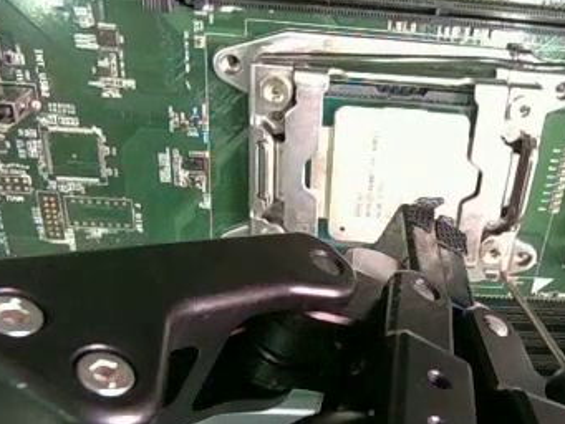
Q: Give me the depth of the thin metal lever rod at [537, 317].
A: approximately 0.216 m
Q: How far would I have to move to get from the cpu cover at [277, 159] to the thin metal lever rod at [537, 317] in a straight line?
A: approximately 0.105 m
Q: Is it the case that the cpu cover at [277, 159] lies farther from the camera than point [169, 5]?
A: yes
Q: From where this photo was taken, how far away is point [497, 108]?
A: approximately 0.178 m
Q: Relative to the camera, is point [252, 68] nearer than point [352, 353]?
A: no
Q: Say whether point [294, 214] is located less than 0.4 m from the camera that shot this.
A: yes
Q: How far does the camera sit from point [381, 396]?
A: approximately 0.089 m
